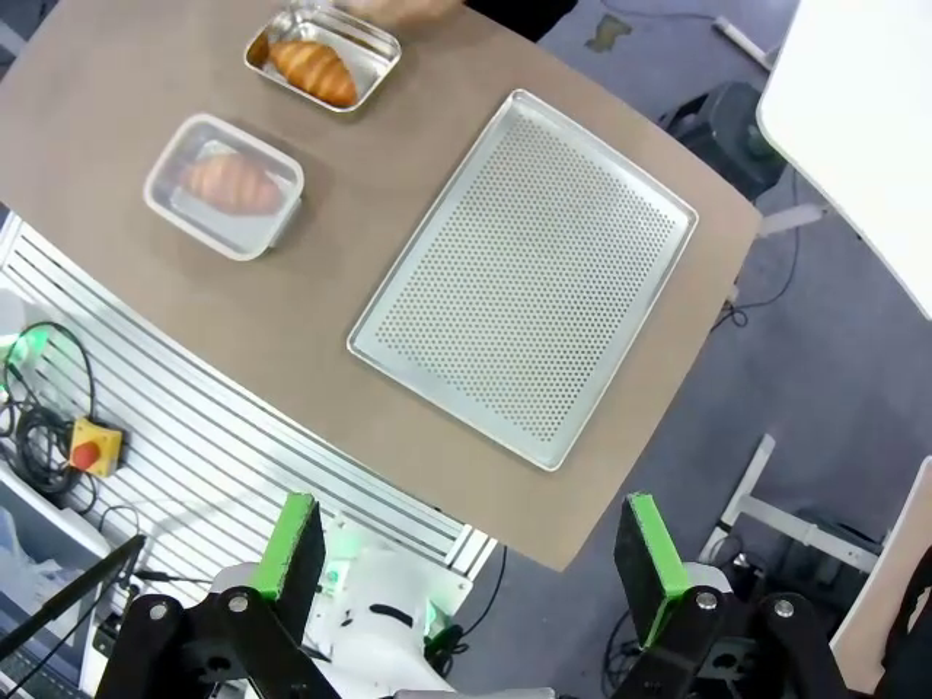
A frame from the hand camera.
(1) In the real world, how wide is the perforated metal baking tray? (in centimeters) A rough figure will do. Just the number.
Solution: 31
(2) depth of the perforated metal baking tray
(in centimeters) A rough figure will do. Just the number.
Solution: 65
